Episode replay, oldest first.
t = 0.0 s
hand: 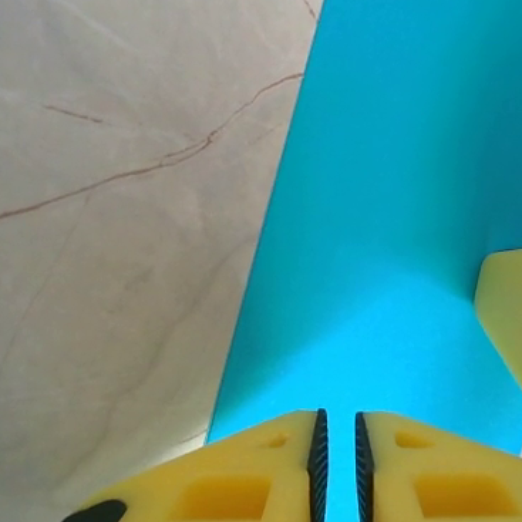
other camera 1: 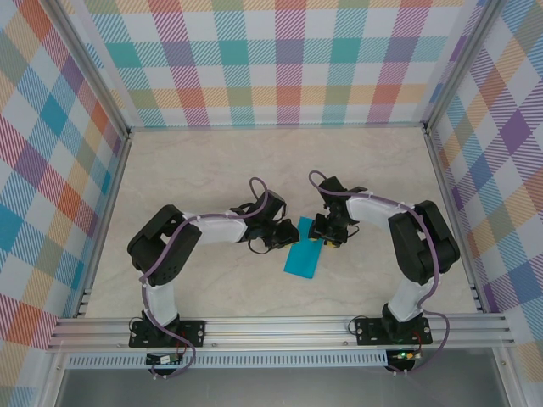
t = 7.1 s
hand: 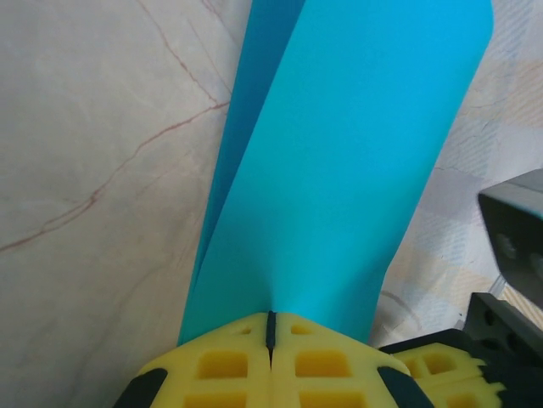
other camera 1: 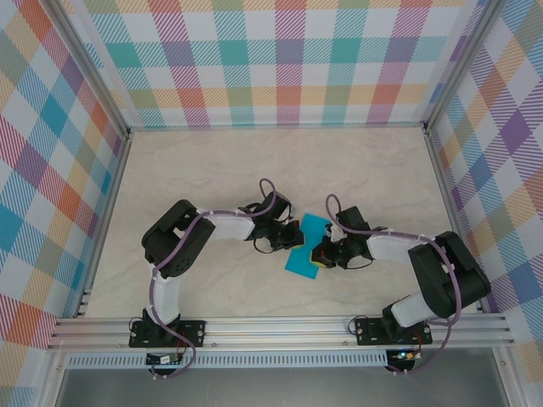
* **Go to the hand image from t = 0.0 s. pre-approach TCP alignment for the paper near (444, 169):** Right: 22 mm; up: 31 mm.
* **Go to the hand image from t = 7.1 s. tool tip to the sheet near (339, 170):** 49 mm.
